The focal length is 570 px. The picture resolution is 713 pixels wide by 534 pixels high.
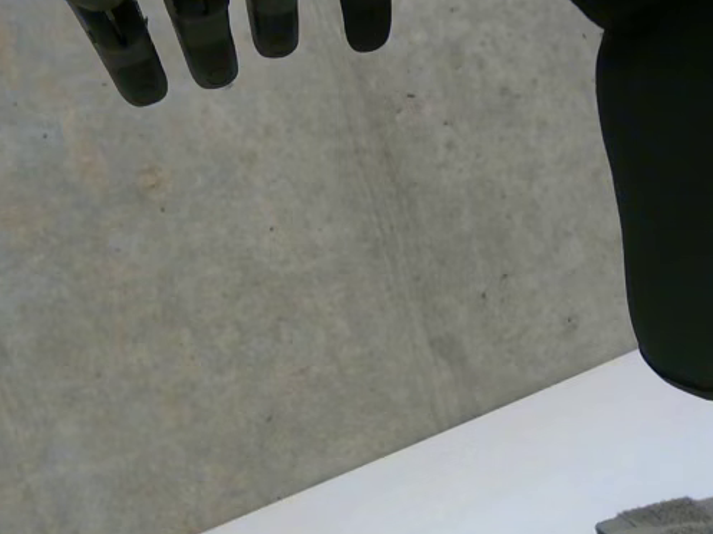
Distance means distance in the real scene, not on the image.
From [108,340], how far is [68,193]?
0.17 m

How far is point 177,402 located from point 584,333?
1.778ft

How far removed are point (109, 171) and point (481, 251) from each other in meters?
0.46

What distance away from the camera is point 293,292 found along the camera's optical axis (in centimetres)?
68.4

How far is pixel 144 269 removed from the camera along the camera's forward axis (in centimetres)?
64.6

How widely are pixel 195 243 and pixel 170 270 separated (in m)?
0.04

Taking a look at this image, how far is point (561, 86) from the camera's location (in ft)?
2.42

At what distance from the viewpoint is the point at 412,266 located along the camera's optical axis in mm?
713

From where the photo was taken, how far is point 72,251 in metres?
0.63

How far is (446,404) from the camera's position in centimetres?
73.7

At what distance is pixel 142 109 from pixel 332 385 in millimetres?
388

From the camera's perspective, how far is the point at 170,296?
2.147 ft

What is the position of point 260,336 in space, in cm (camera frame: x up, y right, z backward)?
(-8.3, -11.4, -68.0)

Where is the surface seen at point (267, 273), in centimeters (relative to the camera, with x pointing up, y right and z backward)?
(-0.7, -10.5, -67.5)

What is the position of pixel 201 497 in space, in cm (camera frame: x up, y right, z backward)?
(-27.3, -18.3, -67.9)

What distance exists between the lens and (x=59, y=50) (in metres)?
0.61

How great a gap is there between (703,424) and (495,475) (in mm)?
224

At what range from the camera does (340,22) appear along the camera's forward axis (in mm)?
670
